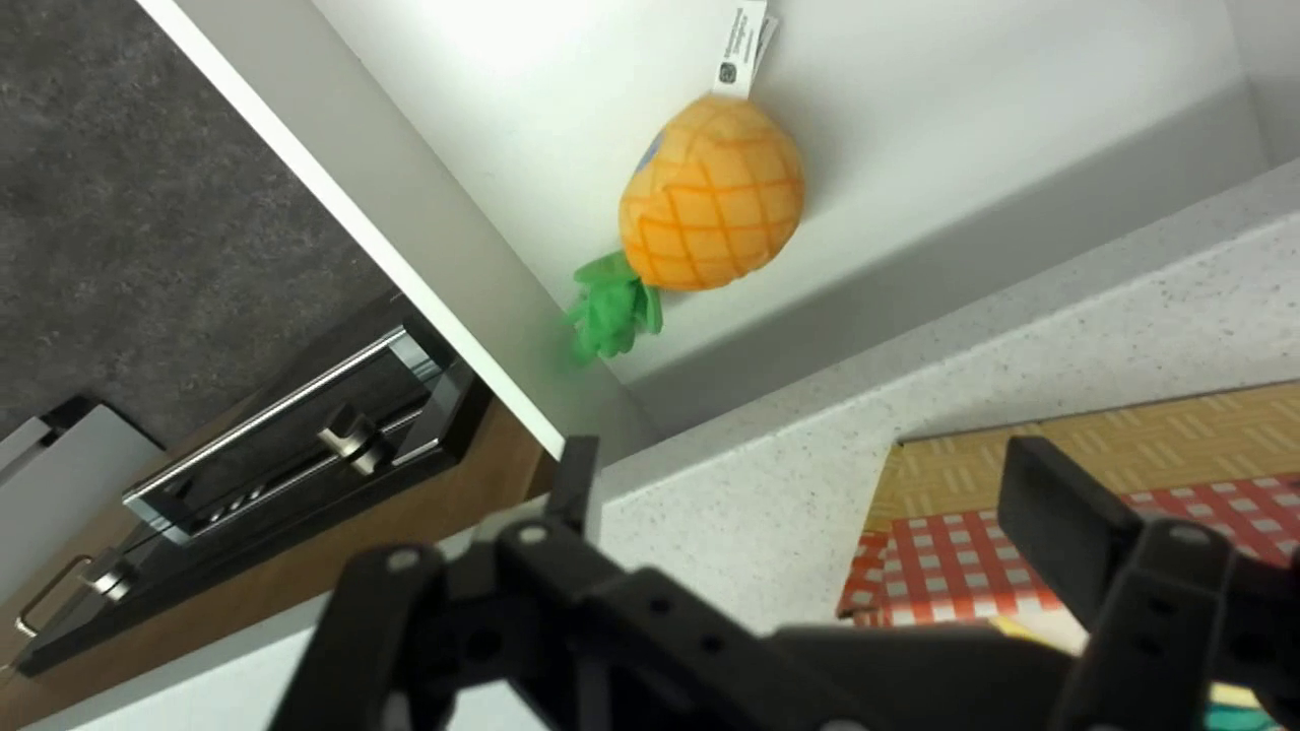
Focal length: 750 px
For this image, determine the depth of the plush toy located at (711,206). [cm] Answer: 31.3
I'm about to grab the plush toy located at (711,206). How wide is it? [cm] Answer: 6.1
